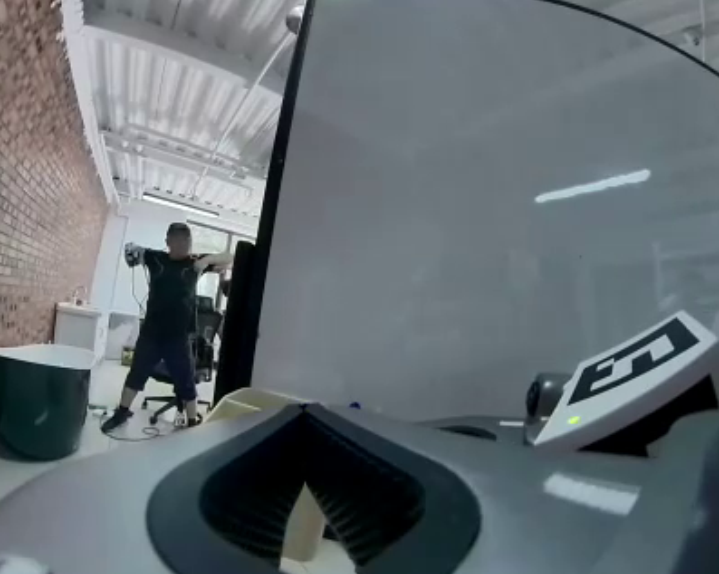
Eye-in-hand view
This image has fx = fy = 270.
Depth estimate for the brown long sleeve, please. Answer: No brown long sleeve visible
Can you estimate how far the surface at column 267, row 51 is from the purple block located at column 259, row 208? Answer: Not in frame
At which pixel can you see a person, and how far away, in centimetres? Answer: column 163, row 317, 170.1 cm
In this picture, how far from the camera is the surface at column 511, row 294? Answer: 28.6 cm
